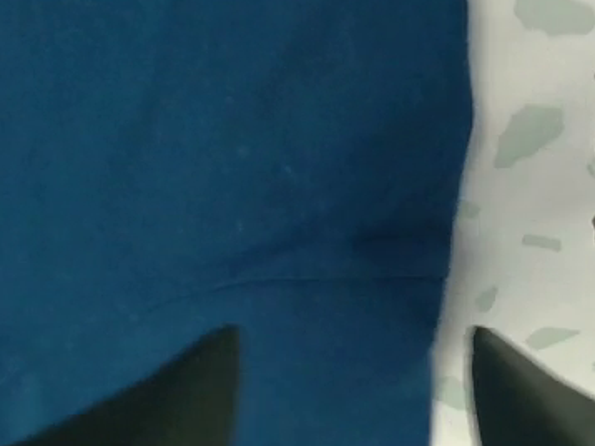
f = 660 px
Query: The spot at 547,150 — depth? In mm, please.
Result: approximately 166 millimeters
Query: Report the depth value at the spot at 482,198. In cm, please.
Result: approximately 17.6 centimeters
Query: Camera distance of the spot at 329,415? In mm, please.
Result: approximately 218 millimeters
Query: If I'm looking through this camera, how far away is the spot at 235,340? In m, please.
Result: approximately 0.145 meters
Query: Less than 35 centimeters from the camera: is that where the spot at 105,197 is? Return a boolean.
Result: true
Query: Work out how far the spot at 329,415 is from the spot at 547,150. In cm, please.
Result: approximately 11.2 centimeters
